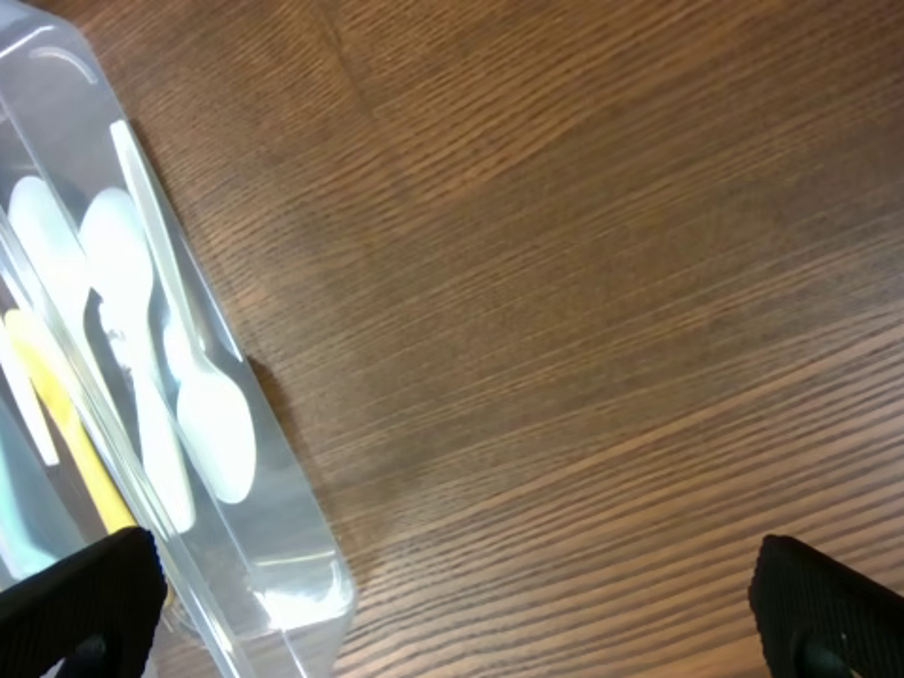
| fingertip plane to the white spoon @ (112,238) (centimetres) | 18.7 |
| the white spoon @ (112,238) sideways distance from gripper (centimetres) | 15.2 to the left |
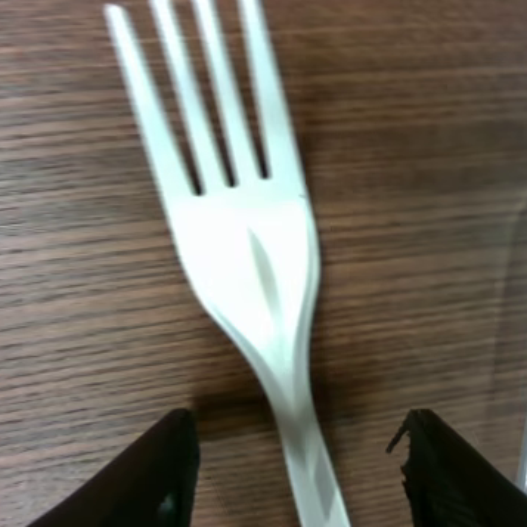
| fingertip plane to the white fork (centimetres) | 1.9 |
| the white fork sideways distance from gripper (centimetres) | 1.2 to the left |
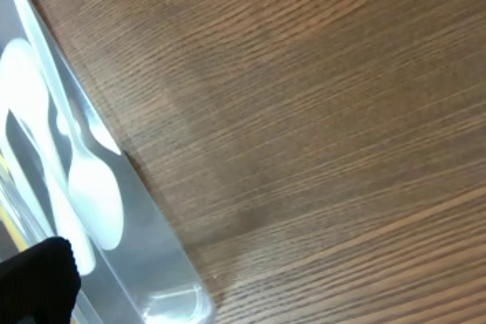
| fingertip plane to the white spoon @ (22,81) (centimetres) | 18.8 |
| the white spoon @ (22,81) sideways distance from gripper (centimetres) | 17.3 to the left |
